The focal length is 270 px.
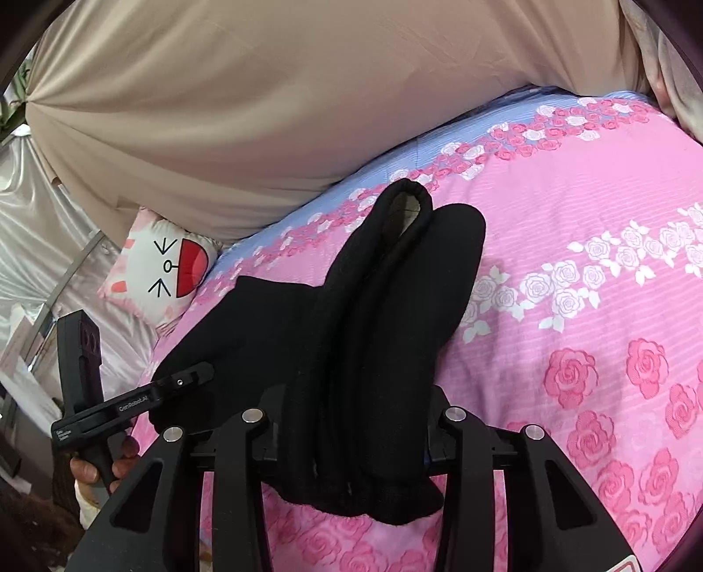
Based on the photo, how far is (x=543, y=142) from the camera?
0.256 metres

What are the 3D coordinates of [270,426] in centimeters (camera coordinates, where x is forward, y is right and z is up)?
(7.7, -2.6, -4.2)

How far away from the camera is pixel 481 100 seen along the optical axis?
35.0cm

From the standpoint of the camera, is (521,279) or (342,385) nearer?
(342,385)

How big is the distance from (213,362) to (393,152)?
1.550 ft

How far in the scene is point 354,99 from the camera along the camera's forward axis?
0.346 meters

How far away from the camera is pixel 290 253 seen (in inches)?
19.36

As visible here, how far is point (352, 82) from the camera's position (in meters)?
0.321

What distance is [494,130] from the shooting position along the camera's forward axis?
335 mm

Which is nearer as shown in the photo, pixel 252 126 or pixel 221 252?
pixel 252 126

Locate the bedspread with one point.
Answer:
[593,220]

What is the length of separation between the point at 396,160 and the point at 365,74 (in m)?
0.184

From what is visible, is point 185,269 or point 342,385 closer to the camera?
point 342,385

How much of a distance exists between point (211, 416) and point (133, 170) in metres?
0.728

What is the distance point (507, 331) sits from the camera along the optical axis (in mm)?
164

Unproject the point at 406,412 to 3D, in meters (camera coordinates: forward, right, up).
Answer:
(0.077, 0.017, -0.036)

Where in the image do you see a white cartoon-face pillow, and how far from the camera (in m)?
(167, 269), 0.710 m

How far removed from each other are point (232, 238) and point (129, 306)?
0.441 m

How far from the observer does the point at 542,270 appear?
0.564 ft

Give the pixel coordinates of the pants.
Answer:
(387, 308)
